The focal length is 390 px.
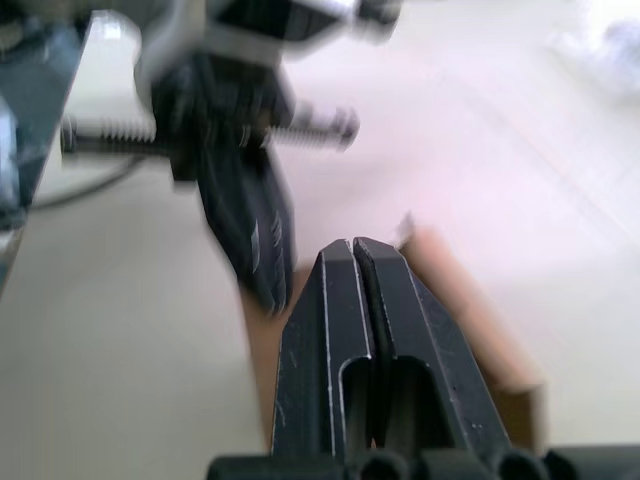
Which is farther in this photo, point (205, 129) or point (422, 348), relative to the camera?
point (205, 129)

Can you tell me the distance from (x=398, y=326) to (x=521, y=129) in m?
0.351

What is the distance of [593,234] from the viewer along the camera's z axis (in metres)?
0.268

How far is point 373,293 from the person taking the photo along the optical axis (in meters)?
0.071

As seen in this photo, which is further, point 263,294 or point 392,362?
point 263,294

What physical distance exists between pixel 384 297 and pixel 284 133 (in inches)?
4.53

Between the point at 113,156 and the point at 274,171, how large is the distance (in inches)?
2.49

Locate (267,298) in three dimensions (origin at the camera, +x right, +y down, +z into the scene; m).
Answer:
(-0.017, 0.020, 0.126)

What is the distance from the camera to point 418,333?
0.063 metres

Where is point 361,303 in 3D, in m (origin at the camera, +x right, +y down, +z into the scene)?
(0.007, 0.012, 0.068)

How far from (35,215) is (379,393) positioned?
0.300m

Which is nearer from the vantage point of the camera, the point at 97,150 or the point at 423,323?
the point at 423,323

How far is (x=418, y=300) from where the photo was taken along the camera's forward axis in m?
0.069

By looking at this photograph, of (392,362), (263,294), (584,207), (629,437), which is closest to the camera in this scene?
(392,362)

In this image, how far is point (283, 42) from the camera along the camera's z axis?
0.146m

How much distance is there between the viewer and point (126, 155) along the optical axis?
0.153 metres

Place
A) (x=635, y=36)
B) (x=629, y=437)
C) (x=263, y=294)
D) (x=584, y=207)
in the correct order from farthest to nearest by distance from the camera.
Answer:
(x=635, y=36) > (x=584, y=207) > (x=629, y=437) > (x=263, y=294)

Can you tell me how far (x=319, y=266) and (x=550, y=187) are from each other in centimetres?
29.1

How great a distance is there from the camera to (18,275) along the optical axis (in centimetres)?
23.9

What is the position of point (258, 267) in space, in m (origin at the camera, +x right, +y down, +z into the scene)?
(-0.020, 0.010, 0.129)

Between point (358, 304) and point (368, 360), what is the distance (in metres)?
0.011

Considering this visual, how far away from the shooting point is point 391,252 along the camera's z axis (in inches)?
3.21

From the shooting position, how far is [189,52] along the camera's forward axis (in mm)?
145
